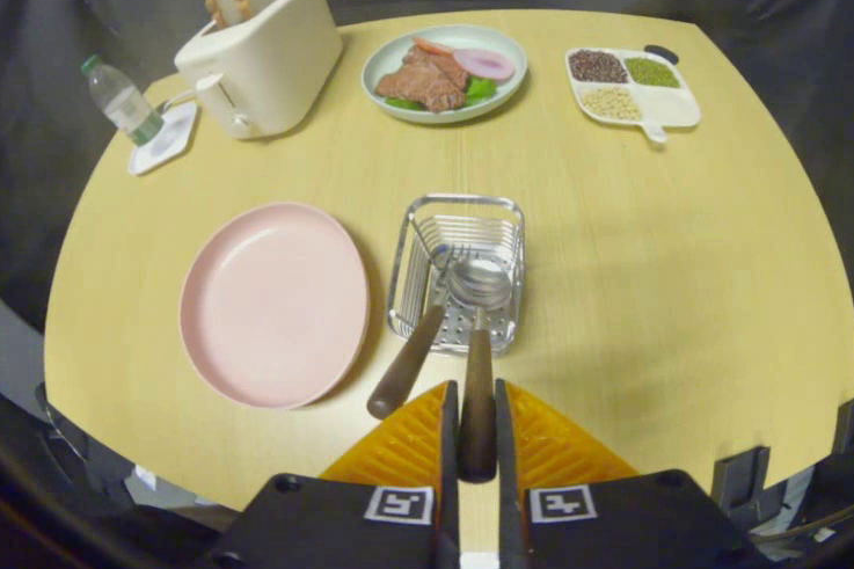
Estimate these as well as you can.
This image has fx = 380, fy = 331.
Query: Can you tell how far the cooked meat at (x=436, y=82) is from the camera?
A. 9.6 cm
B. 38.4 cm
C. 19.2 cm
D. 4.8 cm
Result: B. 38.4 cm
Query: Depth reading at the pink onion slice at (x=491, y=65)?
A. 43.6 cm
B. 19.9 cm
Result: A. 43.6 cm
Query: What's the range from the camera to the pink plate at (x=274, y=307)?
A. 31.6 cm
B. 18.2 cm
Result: A. 31.6 cm
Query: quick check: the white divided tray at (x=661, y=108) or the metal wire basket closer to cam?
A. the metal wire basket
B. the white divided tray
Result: A. the metal wire basket
